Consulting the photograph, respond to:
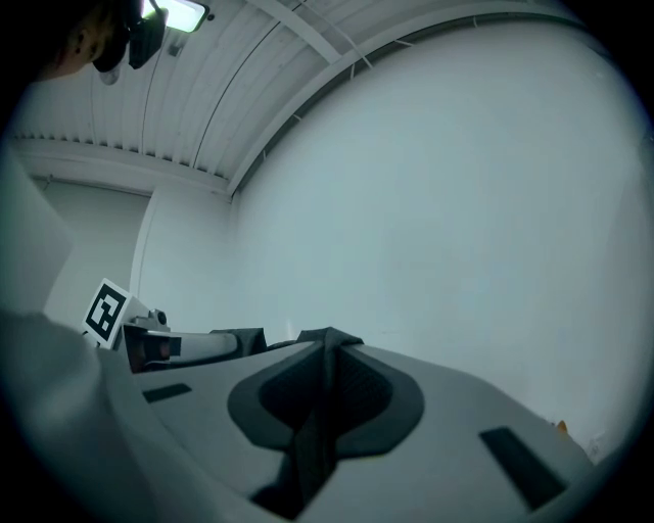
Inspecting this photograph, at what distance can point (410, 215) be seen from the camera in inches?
20.08

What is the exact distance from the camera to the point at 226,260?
66.70 inches

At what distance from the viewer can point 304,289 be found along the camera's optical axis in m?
0.801

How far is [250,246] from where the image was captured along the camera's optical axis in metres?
1.347

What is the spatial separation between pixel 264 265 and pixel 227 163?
5.414ft

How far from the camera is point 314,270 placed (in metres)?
0.774

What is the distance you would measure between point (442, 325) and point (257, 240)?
137.7 centimetres

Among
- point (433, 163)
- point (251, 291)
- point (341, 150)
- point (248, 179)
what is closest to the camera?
point (433, 163)

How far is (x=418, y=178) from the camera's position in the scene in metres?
0.500

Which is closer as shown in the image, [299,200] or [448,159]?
[448,159]

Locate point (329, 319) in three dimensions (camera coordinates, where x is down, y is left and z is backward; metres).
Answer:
(0.259, -0.005, -0.668)

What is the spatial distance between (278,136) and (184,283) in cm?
191.9

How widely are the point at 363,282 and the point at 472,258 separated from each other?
38.4 cm

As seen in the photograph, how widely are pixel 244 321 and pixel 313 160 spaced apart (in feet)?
4.640

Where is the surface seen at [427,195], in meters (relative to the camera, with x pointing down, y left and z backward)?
(-0.236, -0.355, -0.474)

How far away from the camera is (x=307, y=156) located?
1002 millimetres

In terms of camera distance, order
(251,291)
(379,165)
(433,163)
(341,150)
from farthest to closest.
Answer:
(251,291) > (341,150) > (379,165) > (433,163)

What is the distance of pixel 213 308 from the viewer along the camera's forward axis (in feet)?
4.682

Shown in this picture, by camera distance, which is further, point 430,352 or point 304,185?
point 304,185

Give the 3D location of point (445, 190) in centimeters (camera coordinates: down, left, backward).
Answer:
(-24.7, -40.5, -43.5)

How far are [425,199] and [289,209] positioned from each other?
2.705ft

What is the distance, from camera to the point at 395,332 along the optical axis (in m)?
0.479

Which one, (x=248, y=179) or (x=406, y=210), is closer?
(x=406, y=210)
